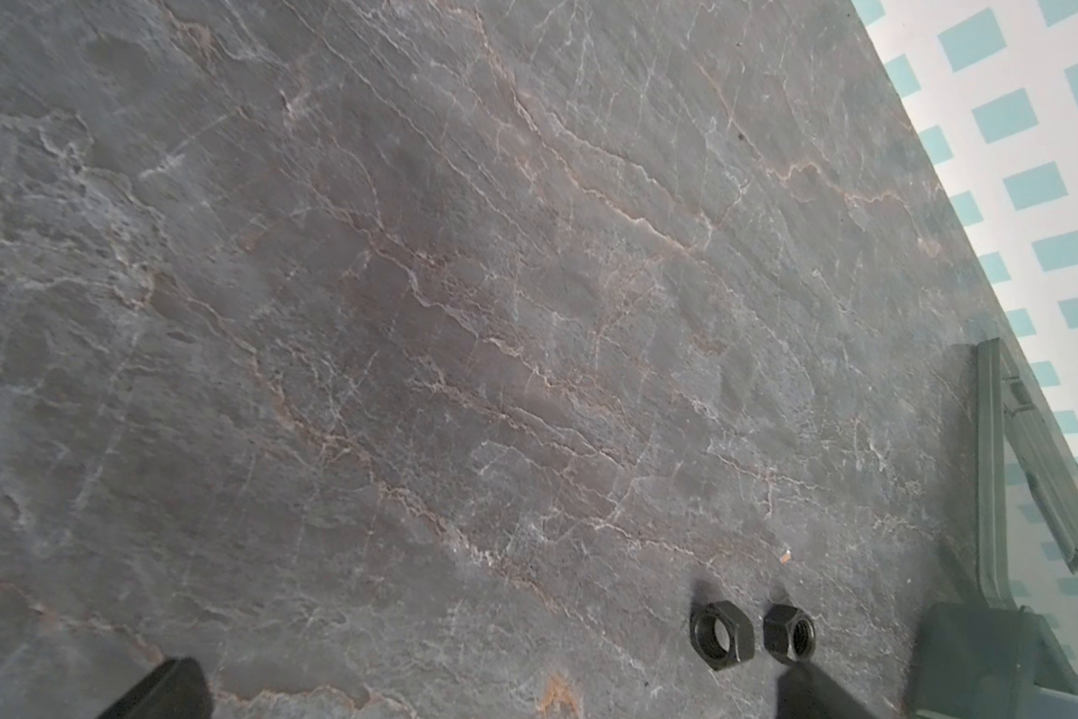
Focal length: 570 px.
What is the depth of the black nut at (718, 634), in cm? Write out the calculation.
Actual size ~ 2.4 cm
Edge pixels: (692, 643), (751, 623)
Size in pixels = sqrt((751 - 692)**2 + (643 - 623)**2) = 62 px
Distance from the camera = focal length * actual size / size in pixels = 570 * 2.4 / 62 = 22.1 cm
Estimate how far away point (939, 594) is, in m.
0.343
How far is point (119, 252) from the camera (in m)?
0.140
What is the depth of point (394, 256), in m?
0.180
